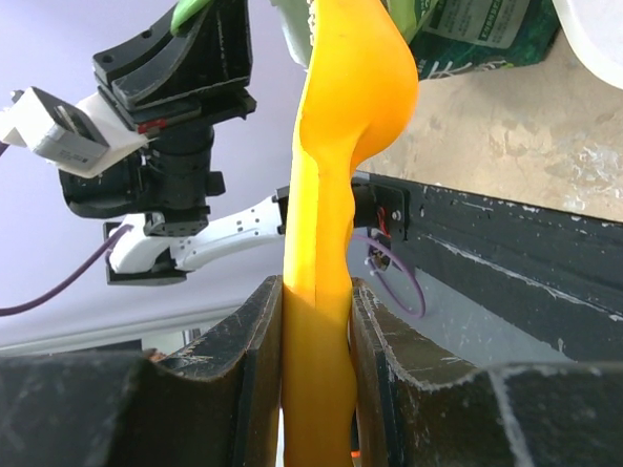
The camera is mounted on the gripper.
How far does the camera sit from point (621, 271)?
0.267 metres

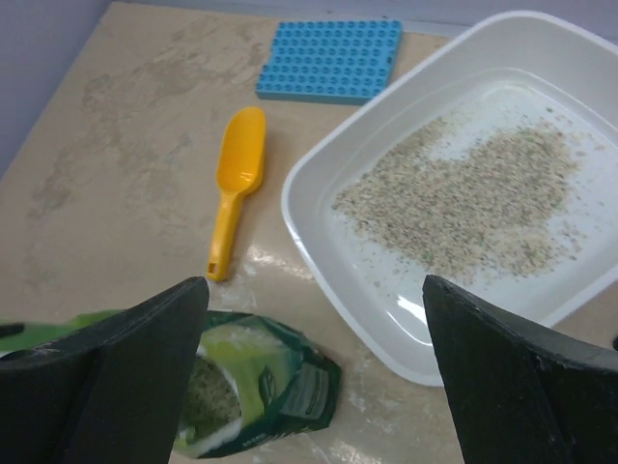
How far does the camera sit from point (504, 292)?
0.390 metres

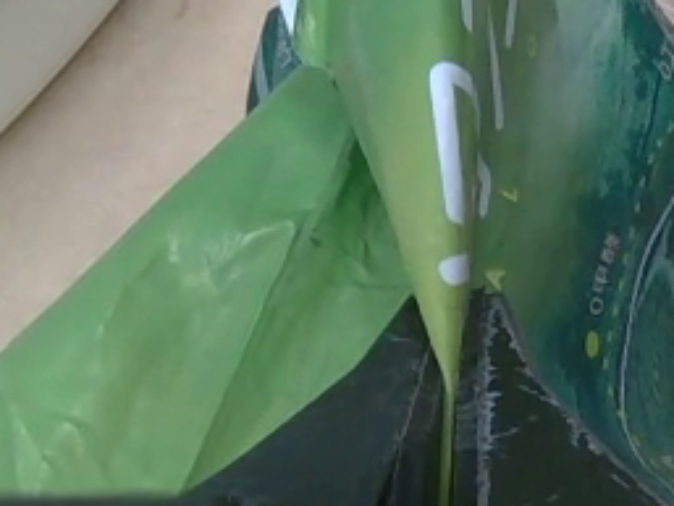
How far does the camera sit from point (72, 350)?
0.161 metres

